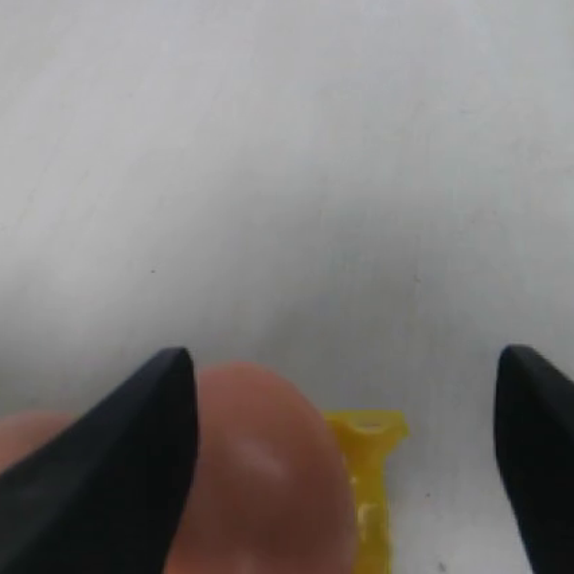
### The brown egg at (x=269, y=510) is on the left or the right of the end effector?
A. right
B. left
B

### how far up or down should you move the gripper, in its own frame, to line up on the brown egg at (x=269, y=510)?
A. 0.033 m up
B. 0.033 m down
B

